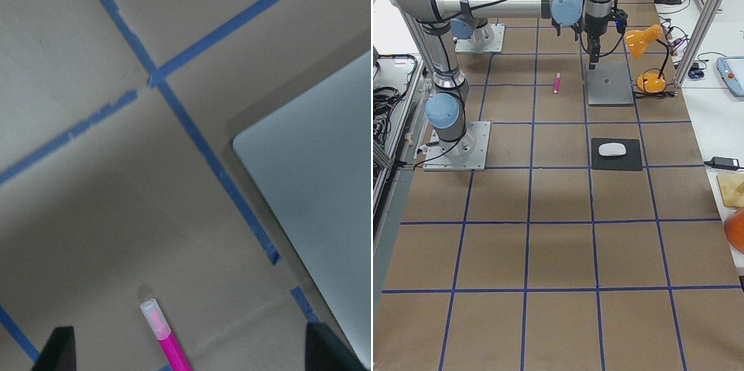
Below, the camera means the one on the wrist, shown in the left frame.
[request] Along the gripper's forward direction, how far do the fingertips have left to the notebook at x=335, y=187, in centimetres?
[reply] ~17 centimetres
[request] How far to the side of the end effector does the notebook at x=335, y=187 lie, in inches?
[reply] 5 inches to the right
